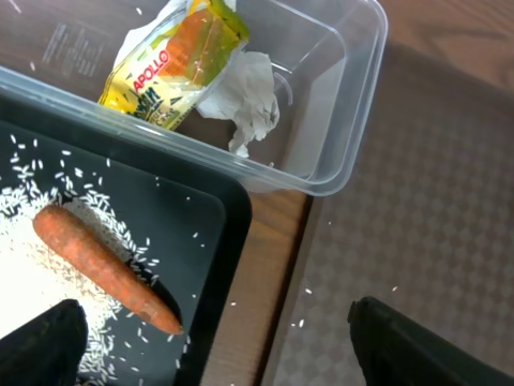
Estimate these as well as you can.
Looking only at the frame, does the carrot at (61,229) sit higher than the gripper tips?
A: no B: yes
B
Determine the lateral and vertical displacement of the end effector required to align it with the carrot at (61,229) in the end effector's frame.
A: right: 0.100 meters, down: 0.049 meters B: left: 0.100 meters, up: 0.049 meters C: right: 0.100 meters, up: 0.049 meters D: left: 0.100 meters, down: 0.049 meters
D
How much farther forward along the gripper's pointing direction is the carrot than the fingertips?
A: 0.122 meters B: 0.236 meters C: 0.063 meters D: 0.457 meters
A
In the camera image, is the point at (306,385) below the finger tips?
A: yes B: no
A
